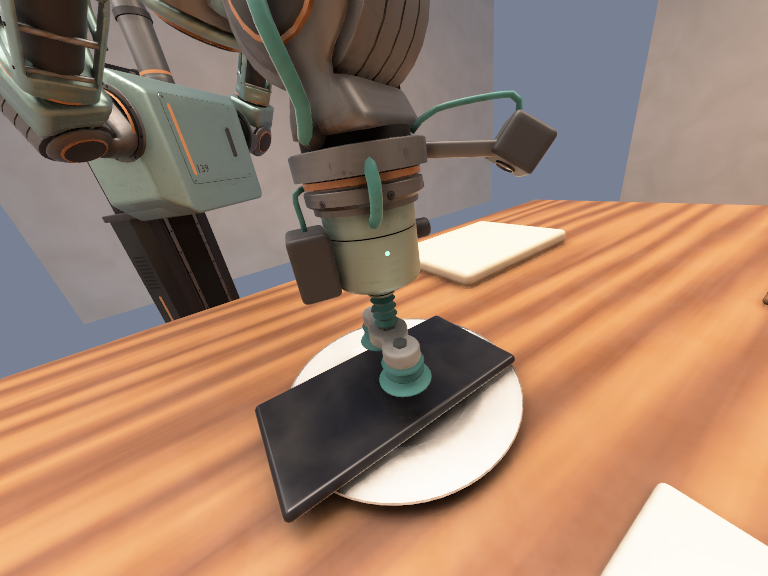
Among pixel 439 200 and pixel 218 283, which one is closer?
pixel 218 283

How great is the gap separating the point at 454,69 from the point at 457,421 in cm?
488.9

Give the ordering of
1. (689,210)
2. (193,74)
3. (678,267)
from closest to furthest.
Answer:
1. (678,267)
2. (689,210)
3. (193,74)

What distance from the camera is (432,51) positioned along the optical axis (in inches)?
141.95

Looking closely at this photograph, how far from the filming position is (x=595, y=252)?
41.8 cm

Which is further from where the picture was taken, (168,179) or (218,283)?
(218,283)

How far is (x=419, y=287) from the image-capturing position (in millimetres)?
400

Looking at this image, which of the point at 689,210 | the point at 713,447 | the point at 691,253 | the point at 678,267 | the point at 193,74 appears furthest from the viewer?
the point at 193,74

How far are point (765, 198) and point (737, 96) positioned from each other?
0.90m

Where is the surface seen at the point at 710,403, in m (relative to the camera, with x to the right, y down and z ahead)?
(0.210, 0.074, 0.179)

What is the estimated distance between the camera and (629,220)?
52.7 cm

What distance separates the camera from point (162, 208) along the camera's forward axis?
61.4 centimetres

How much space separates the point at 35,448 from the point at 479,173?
17.111 feet

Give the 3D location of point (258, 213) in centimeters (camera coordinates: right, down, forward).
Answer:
(-137.2, -81.5, 305.2)

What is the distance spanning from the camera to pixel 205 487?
7.04 inches

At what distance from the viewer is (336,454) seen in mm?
160

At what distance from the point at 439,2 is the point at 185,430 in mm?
4975

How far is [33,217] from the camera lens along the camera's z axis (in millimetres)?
2207

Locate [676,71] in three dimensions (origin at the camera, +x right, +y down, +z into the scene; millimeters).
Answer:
(2715, -2010, 2591)

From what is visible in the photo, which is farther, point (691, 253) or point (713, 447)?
point (691, 253)

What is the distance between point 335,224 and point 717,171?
410.2 cm

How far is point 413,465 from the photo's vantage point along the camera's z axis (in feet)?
0.53

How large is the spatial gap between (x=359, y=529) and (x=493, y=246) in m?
0.40
